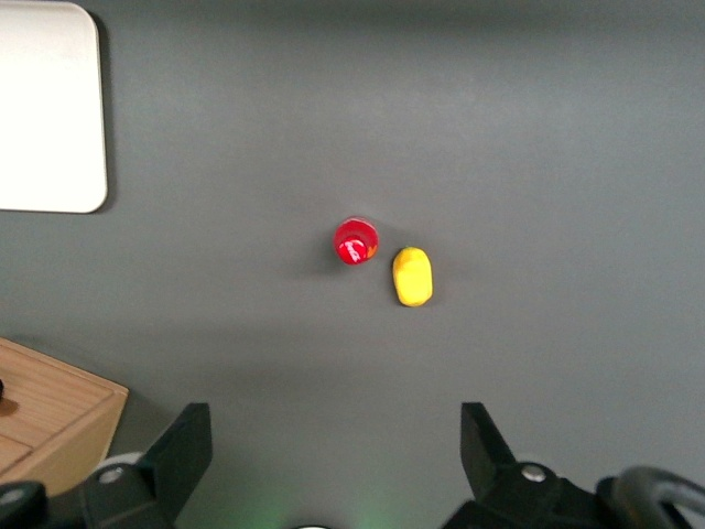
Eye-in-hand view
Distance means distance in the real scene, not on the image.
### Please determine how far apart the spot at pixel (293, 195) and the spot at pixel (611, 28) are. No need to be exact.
approximately 47cm

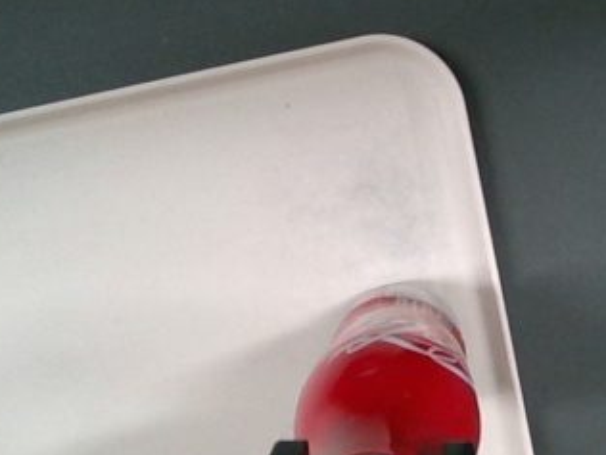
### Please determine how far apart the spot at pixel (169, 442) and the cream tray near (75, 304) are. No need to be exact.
approximately 7cm

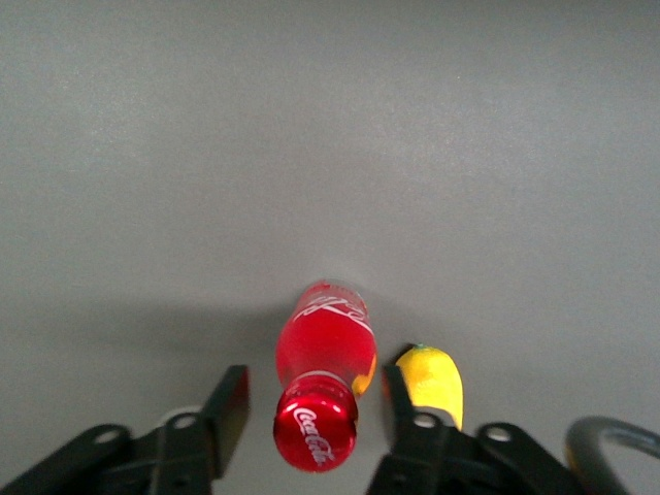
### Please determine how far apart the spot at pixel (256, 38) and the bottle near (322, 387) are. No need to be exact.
approximately 27cm

